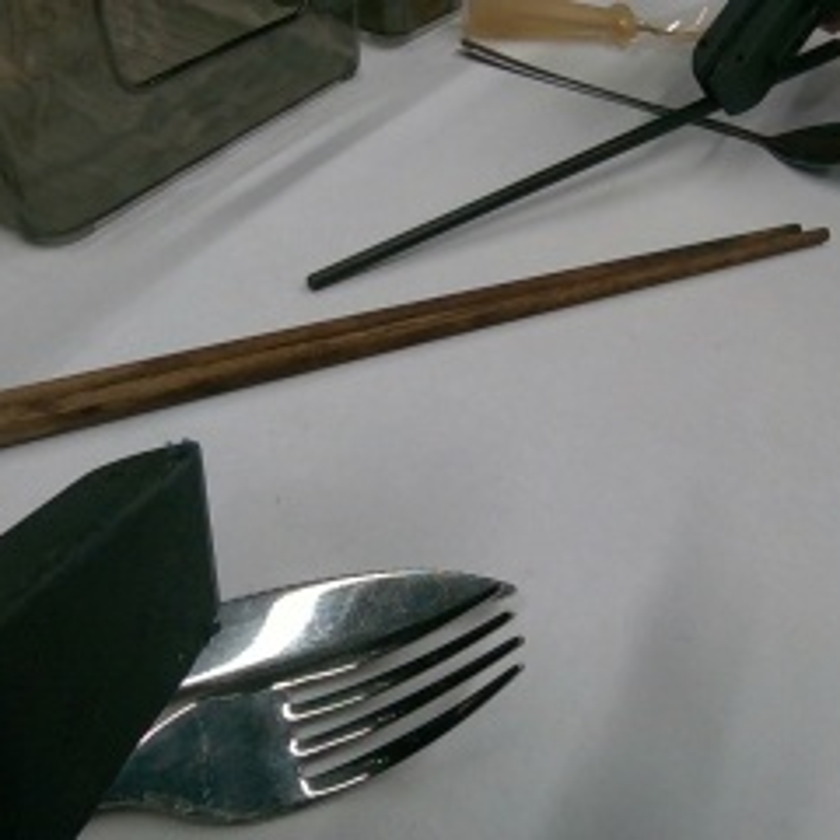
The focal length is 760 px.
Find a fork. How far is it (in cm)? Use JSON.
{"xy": [334, 673], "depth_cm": 13.8}
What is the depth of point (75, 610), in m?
0.063
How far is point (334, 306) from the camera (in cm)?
20.7
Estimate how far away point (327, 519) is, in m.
0.162
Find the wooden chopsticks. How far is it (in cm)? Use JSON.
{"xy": [369, 327], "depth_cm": 19.5}
